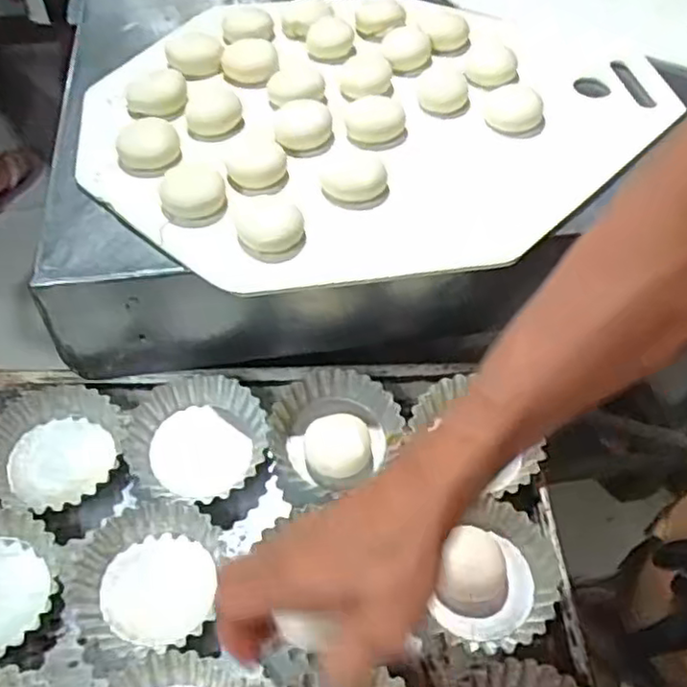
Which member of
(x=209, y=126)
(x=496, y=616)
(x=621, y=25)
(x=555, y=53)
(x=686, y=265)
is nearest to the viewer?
(x=686, y=265)

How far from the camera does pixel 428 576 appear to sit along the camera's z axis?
31.1cm

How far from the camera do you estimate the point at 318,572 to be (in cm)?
32.6

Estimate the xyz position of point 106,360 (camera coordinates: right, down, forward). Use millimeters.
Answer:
(-191, 14, 538)

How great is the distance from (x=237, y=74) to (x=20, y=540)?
430 mm

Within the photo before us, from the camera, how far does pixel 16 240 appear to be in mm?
1737

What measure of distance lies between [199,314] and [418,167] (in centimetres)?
22.2

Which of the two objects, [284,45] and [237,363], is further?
[284,45]

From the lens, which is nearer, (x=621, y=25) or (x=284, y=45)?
(x=284, y=45)

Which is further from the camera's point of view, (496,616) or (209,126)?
(209,126)

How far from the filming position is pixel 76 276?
0.476 meters

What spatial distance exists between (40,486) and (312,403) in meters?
0.211

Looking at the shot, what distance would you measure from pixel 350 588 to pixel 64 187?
0.395m

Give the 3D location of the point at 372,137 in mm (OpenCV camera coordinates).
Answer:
(24, -171, 555)

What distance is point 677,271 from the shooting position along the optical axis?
0.308 m

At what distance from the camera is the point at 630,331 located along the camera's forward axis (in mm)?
316

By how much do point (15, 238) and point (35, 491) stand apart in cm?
144.4

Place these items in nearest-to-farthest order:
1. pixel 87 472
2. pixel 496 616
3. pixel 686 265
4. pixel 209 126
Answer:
pixel 686 265
pixel 496 616
pixel 87 472
pixel 209 126

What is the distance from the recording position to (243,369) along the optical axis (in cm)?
54.6

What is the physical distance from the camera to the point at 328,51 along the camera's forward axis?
63.1 centimetres

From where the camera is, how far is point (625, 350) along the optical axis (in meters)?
0.319

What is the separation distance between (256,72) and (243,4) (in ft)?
0.501

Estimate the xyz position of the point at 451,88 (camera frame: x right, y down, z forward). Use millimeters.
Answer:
(96, -227, 595)
